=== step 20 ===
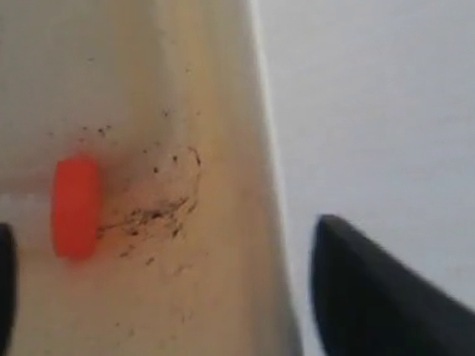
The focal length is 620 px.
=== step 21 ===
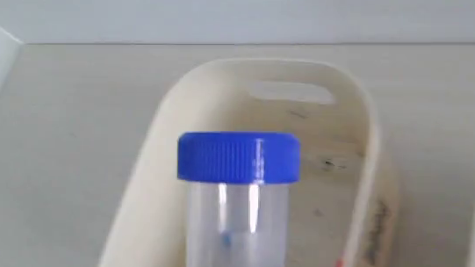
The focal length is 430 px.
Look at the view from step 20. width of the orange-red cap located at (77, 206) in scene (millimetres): 18
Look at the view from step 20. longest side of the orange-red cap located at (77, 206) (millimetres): 39
